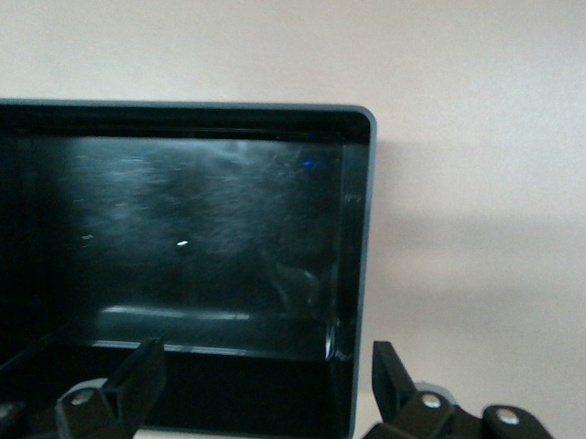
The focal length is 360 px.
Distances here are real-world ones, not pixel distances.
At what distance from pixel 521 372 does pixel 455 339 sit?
0.072m

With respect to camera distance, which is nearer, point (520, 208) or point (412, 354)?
point (520, 208)

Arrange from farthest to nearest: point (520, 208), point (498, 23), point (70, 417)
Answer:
point (520, 208) > point (498, 23) > point (70, 417)

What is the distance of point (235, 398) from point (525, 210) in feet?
0.983

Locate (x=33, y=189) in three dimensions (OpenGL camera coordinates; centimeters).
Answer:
(-24.6, 2.9, -33.0)

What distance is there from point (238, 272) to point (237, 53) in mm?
196

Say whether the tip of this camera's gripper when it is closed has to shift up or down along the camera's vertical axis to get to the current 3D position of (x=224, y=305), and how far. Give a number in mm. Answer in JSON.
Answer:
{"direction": "down", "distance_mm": 22}

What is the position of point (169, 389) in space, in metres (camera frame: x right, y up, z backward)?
(-0.106, -0.143, -0.298)

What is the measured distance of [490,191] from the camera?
313mm

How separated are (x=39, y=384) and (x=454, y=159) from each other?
0.405m

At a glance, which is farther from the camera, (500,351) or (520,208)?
(500,351)

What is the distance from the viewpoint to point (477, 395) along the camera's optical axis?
0.345m

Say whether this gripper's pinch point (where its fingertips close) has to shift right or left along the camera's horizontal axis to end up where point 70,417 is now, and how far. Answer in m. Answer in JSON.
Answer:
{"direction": "left", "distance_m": 0.052}

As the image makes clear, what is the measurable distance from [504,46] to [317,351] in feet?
1.038

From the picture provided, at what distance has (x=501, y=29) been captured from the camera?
0.291 meters

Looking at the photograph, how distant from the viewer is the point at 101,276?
0.343 meters

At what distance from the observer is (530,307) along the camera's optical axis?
1.077 feet

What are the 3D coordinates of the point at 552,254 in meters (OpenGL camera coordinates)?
(0.234, -0.031, -0.319)

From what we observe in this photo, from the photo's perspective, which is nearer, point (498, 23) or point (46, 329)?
point (498, 23)

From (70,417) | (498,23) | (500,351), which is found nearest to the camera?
(70,417)

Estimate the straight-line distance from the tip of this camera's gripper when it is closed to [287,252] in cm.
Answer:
16.8

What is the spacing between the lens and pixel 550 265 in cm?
32.1

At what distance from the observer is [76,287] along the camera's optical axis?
34.7cm

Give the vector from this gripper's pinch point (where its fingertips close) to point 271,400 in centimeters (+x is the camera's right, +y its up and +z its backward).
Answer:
(-0.9, -8.9, -12.8)

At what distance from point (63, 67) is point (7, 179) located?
4.43 inches

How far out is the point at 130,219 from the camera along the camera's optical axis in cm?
33.2

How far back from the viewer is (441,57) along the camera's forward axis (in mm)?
297
